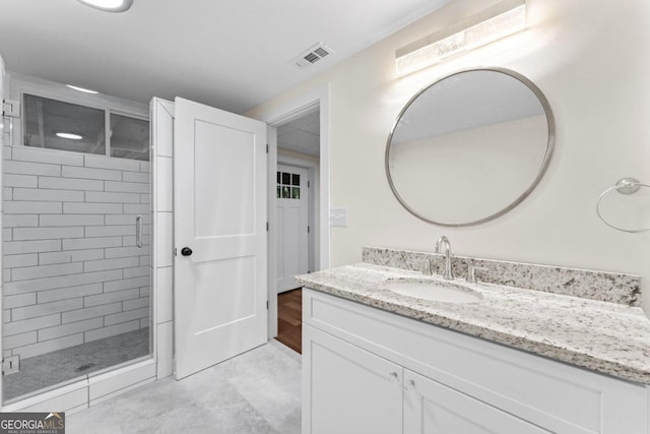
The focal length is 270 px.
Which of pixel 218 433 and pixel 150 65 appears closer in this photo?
pixel 218 433

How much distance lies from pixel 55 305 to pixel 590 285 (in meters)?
3.41

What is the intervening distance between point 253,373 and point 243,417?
0.45 m

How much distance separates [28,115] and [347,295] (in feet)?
9.32

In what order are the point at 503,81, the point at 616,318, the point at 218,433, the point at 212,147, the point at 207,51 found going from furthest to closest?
the point at 212,147 → the point at 207,51 → the point at 218,433 → the point at 503,81 → the point at 616,318

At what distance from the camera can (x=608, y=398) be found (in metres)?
0.59

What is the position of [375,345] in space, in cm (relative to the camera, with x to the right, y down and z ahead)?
(19, 47, 100)

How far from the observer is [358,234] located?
1.77 meters

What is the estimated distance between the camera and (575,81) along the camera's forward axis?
104cm

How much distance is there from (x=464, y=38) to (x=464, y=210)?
803 mm

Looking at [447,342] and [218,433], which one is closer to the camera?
[447,342]

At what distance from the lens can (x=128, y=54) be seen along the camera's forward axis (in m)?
1.78

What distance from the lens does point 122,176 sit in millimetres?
2508

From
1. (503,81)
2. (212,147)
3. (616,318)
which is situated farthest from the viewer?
(212,147)

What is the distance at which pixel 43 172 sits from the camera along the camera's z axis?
2.12 meters

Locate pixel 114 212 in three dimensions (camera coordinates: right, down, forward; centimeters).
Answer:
(-193, -4, 248)

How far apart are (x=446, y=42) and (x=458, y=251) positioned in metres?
1.02

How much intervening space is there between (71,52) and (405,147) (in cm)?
220

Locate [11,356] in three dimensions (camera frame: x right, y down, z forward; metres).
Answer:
(-2.29, 1.02, 1.98)

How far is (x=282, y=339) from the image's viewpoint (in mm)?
2604

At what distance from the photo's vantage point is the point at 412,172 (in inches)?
59.1

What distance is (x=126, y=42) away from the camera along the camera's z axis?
1654 mm
